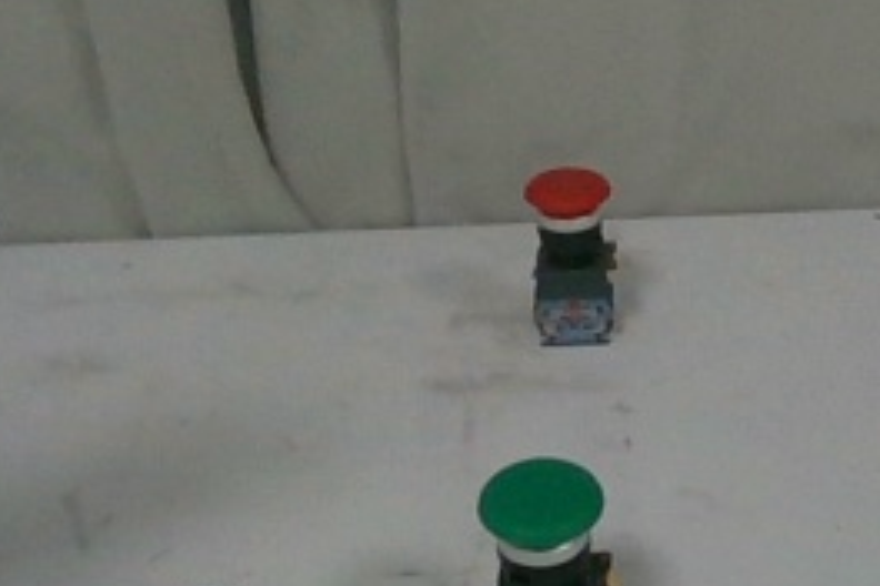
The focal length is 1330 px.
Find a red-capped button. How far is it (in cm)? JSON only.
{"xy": [568, 191], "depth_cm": 58.3}
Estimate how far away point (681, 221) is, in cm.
71.0
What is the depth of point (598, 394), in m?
0.578
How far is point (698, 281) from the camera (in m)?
0.656
